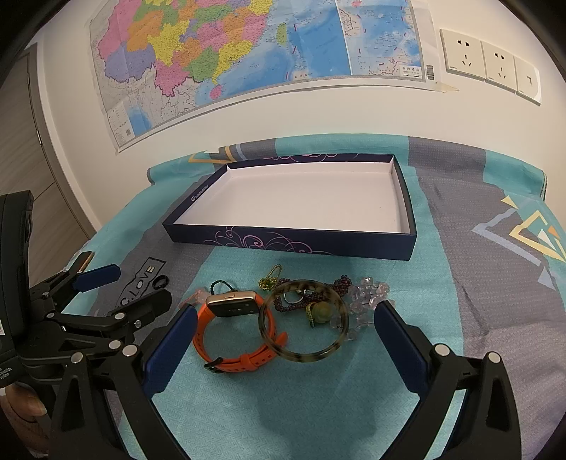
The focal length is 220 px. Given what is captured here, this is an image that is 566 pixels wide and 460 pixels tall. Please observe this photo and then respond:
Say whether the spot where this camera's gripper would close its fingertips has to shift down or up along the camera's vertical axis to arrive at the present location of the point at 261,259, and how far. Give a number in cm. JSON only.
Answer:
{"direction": "up", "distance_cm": 2.2}

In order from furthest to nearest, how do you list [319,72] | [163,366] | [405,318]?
[319,72], [405,318], [163,366]

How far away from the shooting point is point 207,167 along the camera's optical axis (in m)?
0.47

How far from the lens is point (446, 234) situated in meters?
0.18

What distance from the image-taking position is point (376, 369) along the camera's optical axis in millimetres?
116

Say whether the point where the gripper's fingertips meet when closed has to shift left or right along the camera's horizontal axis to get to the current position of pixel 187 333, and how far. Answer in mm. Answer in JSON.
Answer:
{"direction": "left", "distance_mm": 48}

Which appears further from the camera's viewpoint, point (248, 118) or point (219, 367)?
point (248, 118)

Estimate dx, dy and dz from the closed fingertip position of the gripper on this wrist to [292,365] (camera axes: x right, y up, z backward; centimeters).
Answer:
(0.5, -4.6, -0.3)

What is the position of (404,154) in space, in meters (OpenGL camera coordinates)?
(0.213, 0.161, -0.318)

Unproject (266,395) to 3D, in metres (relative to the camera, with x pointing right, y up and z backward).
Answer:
(-0.012, -0.100, -0.119)

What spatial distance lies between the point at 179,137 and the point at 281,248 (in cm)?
46.3

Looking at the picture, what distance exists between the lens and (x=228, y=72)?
324 millimetres

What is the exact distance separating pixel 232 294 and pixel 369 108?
14.42 inches

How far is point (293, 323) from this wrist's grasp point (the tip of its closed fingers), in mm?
37

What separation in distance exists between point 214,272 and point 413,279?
191 mm

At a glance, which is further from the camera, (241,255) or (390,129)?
(390,129)

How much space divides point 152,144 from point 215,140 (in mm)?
242

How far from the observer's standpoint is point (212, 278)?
0.21 m

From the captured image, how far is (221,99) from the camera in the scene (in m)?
0.37

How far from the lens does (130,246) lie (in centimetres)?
29.5

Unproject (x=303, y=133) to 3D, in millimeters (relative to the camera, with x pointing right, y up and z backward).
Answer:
(37, 215, -378)

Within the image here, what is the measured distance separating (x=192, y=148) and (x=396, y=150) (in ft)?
1.52

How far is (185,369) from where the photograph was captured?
0.457ft

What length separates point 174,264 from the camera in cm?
23.9

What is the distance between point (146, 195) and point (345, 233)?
517 millimetres

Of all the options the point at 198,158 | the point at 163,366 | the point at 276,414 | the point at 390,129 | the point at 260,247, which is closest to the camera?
the point at 163,366

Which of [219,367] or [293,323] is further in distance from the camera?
[293,323]
